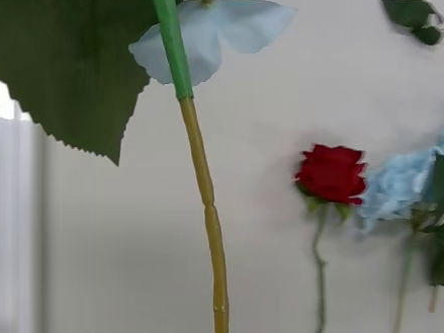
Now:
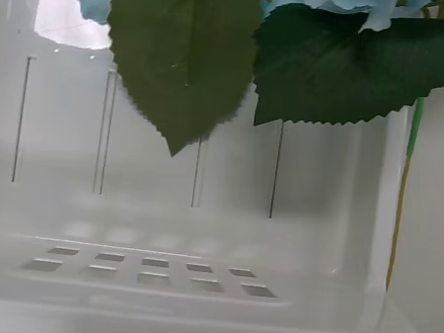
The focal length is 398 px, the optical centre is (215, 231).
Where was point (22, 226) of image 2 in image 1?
out of view
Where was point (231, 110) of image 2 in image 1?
out of view
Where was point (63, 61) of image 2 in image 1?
out of view
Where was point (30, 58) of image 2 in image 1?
out of view
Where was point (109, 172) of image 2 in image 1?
out of view
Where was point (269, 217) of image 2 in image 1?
out of view
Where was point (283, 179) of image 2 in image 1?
out of view
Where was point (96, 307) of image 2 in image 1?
out of view
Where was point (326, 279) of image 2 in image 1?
out of view
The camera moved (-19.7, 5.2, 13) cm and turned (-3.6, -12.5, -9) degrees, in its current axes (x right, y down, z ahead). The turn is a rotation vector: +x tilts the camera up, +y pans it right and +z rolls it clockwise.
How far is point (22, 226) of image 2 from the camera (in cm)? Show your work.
Same point in image 1: out of view, so can't triangulate
Estimated depth ≈ 23.3 cm
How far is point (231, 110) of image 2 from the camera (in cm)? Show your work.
Same point in image 1: out of view, so can't triangulate
Estimated depth ≈ 25.1 cm
